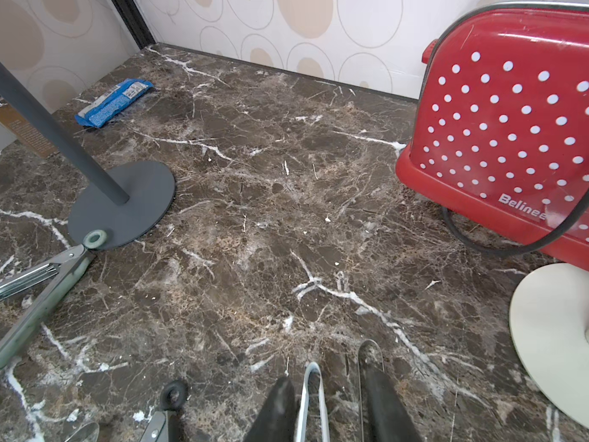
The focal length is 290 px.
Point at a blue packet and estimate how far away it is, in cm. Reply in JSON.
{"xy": [123, 93], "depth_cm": 51.1}
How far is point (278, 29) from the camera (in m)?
0.516
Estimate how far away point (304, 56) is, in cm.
53.1
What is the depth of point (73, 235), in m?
0.361
